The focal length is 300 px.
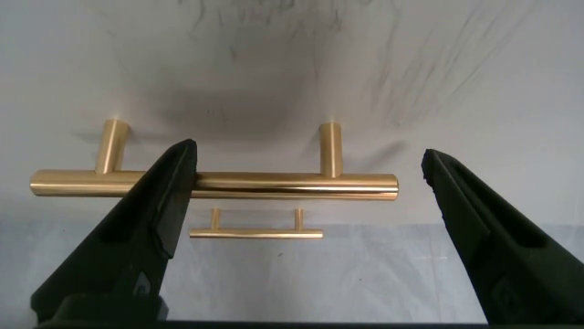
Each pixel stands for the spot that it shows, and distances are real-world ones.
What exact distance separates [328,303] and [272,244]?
0.131 metres

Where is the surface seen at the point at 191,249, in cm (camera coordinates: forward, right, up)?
(49.9, -16.6, -14.4)

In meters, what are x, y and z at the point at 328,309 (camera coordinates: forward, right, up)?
(0.482, 0.061, -0.237)

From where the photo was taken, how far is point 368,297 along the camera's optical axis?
48.9 centimetres

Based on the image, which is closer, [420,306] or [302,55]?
[302,55]

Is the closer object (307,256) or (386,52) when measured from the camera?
(386,52)

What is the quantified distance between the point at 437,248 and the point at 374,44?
1.679ft

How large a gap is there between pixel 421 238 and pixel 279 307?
26.9cm

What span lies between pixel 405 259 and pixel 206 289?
33.7cm

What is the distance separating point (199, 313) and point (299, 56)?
1.588 ft

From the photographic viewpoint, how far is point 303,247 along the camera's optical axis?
50.6 centimetres

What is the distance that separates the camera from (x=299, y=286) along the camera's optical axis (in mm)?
490

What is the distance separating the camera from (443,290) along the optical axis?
49.7 centimetres

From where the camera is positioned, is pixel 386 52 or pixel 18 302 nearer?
pixel 386 52

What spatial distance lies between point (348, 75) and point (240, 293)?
17.97 inches

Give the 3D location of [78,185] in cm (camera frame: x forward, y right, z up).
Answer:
(12.1, -8.6, -0.9)

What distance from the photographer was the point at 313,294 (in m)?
0.487

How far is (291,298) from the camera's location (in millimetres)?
484

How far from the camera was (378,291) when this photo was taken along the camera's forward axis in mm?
493

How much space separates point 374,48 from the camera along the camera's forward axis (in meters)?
0.100

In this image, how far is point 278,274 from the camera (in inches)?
19.44
